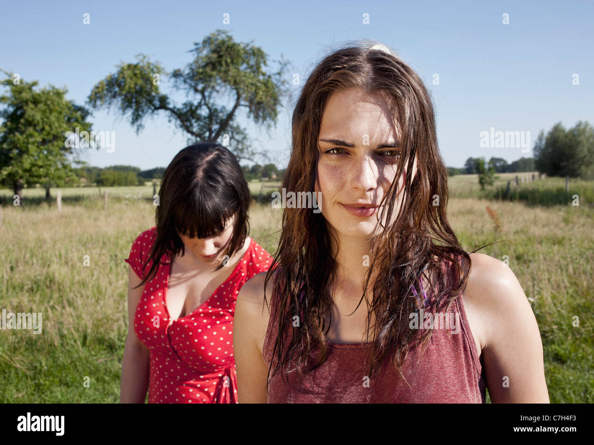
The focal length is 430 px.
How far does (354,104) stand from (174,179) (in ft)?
4.05

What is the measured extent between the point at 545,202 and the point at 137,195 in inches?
785

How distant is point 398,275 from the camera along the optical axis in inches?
58.5

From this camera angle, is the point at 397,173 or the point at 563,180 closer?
the point at 397,173

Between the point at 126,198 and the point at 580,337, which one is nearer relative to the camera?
the point at 580,337

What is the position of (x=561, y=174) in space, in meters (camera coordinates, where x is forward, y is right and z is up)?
(29.98, 18.49, 3.37)

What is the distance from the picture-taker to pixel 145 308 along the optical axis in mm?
2187

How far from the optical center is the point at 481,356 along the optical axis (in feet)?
4.61

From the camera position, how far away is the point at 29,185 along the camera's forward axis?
2733 centimetres

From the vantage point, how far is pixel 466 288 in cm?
141

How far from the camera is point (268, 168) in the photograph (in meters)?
19.5

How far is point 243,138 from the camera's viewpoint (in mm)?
23155

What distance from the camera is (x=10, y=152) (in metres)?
25.7

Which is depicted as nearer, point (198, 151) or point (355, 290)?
point (355, 290)

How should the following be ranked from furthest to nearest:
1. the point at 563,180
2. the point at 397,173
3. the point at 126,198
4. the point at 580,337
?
the point at 563,180, the point at 126,198, the point at 580,337, the point at 397,173

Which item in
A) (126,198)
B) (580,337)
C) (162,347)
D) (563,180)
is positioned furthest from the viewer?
(563,180)

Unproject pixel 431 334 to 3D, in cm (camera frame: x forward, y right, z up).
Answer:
(138, 43, -36)

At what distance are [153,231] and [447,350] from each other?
1738 millimetres

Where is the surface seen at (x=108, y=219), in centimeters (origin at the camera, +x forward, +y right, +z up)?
(1246, -548, 10)

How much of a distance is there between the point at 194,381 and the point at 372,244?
1257mm

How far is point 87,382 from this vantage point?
394cm

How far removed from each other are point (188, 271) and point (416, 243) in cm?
137

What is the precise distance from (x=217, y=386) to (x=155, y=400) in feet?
1.08
